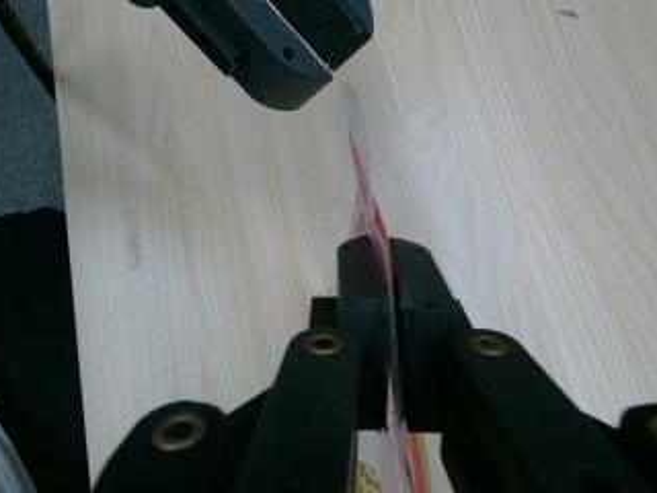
The distance between the lens and the surface at (370,56) is 318 millimeters.
The distance between the lens and the surface at (255,50) is 100 millimeters.
The range from the camera to the surface at (362,52) is 319 millimeters.
